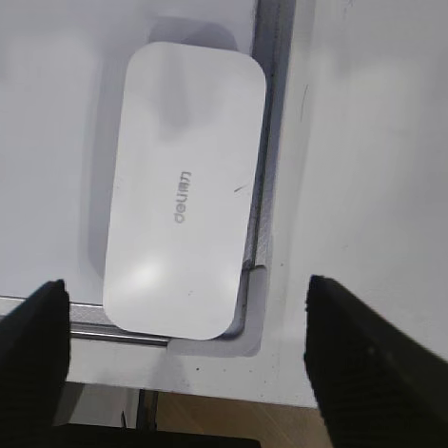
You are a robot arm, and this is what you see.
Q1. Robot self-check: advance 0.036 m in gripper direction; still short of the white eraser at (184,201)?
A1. Yes

